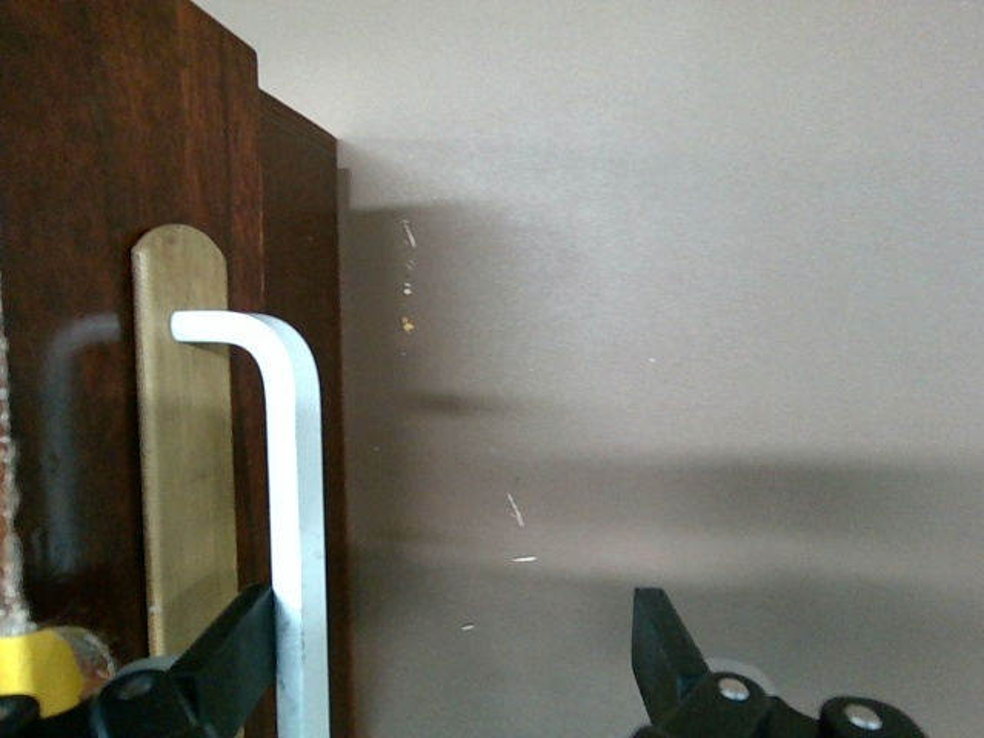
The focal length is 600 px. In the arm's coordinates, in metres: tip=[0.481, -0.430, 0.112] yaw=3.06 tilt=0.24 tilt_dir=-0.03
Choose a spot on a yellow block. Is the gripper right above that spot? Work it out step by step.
Yellow block: pixel (39, 668)
Going straight down, the gripper lands at: (537, 481)
Error right in the picture ~ -0.071 m
Error up in the picture ~ 0.008 m (as if seen from straight overhead; perspective puts the point's pixel below the landing spot)
Picture right, in the arm's axes = (cos(yaw), sin(yaw)) = (cos(3.06), sin(3.06)) = (-0.997, 0.082)
Picture up, in the arm's axes = (-sin(yaw), cos(yaw)) = (-0.082, -0.997)
Move = error right * picture right + error up * picture up = -0.071 * (-0.997, 0.082) + 0.008 * (-0.082, -0.997) = (0.070, -0.014) m
New position = tip + move = (0.481, -0.430) + (0.070, -0.014) = (0.551, -0.444) m
Distance to move = sqrt(0.070**2 + (-0.014)**2) = 0.071 m
Lined up (within 0.02 m)? 0.071 >= 0.02, so no
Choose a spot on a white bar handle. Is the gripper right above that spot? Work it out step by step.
White bar handle: pixel (292, 391)
Going straight down, the gripper lands at: (537, 481)
Error right in the picture ~ -0.030 m
Error up in the picture ~ 0.062 m
Picture right, in the arm's axes = (cos(yaw), sin(yaw)) = (cos(3.06), sin(3.06)) = (-0.997, 0.082)
Picture up, in the arm's axes = (-sin(yaw), cos(yaw)) = (-0.082, -0.997)
Move = error right * picture right + error up * picture up = -0.030 * (-0.997, 0.082) + 0.062 * (-0.082, -0.997) = (0.025, -0.064) m
New position = tip + move = (0.481, -0.430) + (0.025, -0.064) = (0.506, -0.494) m
Distance to move = sqrt(0.025**2 + (-0.064)**2) = 0.069 m
Lined up (within 0.02 m)? 0.069 >= 0.02, so no
